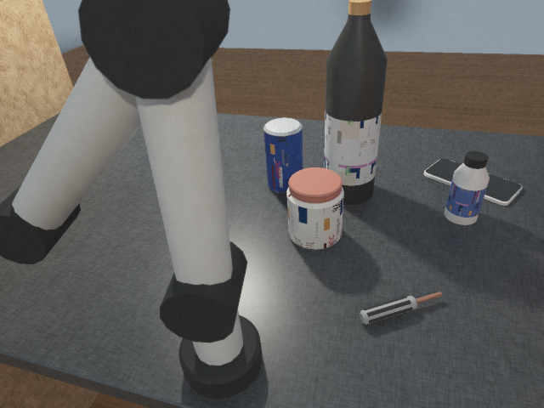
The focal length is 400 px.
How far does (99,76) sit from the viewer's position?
25.5 cm

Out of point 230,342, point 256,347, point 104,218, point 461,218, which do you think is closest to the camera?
point 230,342

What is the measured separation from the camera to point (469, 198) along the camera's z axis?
596 mm

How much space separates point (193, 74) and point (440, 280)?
1.477 ft

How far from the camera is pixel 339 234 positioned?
1.969 feet

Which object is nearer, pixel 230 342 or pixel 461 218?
pixel 230 342

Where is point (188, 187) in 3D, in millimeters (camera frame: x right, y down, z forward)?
(-60, -12, 285)

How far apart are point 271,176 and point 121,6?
20.24 inches

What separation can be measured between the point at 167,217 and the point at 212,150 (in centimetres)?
6.7

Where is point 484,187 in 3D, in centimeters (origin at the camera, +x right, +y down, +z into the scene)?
(31.4, -2.4, 58.8)

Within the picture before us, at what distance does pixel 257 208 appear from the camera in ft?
2.276

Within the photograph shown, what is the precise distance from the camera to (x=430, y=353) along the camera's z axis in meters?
0.452

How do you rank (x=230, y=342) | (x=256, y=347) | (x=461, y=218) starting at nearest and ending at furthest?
1. (x=230, y=342)
2. (x=256, y=347)
3. (x=461, y=218)

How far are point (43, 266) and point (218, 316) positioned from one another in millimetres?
396

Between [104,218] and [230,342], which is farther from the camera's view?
[104,218]

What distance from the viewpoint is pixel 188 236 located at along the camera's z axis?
31.2cm

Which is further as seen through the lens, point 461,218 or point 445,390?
point 461,218

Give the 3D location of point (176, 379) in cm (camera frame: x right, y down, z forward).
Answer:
(-10.7, 19.6, 44.4)

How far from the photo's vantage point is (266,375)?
0.442 m

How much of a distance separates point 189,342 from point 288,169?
35.0 cm

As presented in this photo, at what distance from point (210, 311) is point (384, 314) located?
236 millimetres

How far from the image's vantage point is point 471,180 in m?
0.582

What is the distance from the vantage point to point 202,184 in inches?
11.36
